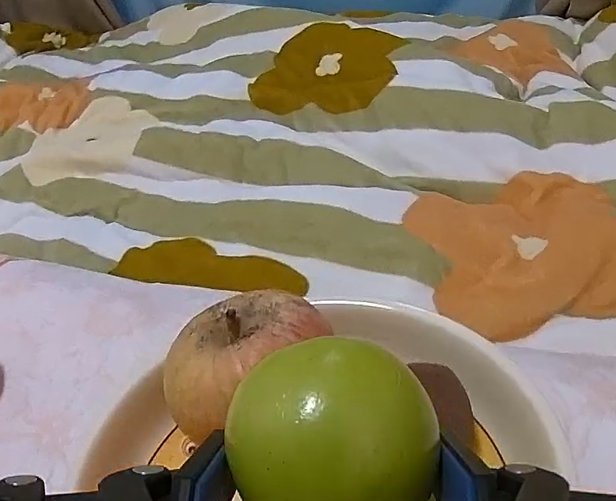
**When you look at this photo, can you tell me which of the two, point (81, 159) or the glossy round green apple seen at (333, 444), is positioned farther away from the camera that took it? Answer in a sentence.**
Point (81, 159), it's more distant.

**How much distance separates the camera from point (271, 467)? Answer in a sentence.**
I'd say 10.9 cm.

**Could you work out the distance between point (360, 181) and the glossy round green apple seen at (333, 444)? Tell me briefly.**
Close to 60.9 cm.

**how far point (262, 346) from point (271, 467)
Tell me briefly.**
Straight line: 10.0 cm.

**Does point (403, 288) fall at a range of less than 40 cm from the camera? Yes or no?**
no

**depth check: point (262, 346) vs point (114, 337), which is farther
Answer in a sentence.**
It's point (114, 337).

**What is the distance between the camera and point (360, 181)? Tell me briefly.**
Approximately 70.1 cm.

